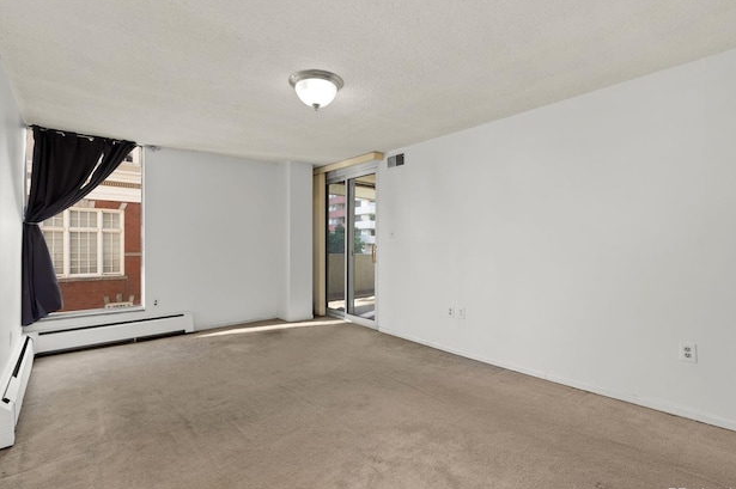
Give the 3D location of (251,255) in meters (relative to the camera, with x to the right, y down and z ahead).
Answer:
(-1.78, 0.17, 5.78)

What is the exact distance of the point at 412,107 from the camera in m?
3.42

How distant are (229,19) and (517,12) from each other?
1542mm

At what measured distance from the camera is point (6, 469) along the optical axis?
6.60ft

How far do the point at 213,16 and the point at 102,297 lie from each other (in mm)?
7029

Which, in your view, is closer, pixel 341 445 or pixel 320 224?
pixel 341 445

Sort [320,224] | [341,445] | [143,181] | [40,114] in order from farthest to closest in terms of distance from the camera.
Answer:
1. [320,224]
2. [143,181]
3. [40,114]
4. [341,445]

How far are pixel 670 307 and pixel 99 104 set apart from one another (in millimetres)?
4866

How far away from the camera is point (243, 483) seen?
1903 millimetres

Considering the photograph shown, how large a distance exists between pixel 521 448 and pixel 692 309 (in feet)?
5.20

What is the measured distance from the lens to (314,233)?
6.39 m

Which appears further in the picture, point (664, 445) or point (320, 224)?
point (320, 224)

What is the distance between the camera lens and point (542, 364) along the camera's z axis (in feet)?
11.4

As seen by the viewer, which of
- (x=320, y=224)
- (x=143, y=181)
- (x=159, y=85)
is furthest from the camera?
(x=320, y=224)

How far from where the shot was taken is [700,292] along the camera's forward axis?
261cm

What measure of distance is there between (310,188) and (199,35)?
3.90 m

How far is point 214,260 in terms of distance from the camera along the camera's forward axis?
540cm

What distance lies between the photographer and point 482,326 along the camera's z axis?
3.96 meters

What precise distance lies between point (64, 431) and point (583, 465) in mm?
3191

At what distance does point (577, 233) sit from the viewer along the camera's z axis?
3237 mm

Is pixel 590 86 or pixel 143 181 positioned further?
pixel 143 181

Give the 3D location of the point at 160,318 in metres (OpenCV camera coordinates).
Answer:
(-2.67, 0.96, 4.84)

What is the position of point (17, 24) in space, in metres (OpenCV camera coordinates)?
(-1.97, -1.24, 2.12)
